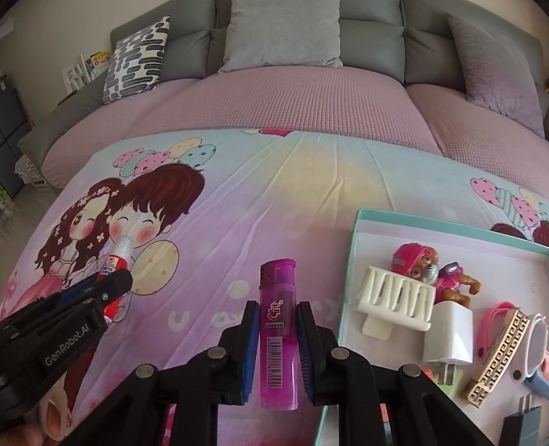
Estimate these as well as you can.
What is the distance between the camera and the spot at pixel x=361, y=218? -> around 202 mm
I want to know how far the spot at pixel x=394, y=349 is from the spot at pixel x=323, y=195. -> around 169 mm
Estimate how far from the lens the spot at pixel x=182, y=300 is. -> around 194 mm
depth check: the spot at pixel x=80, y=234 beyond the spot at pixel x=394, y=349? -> yep
